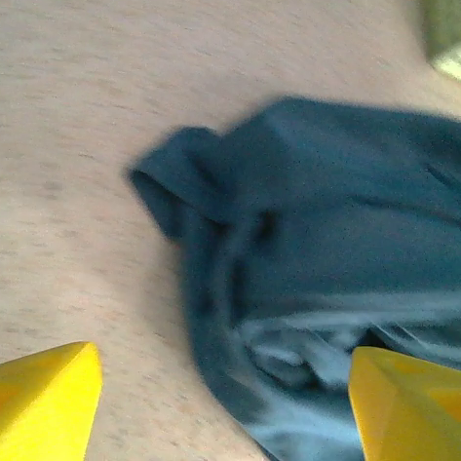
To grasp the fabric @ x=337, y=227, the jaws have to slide right.
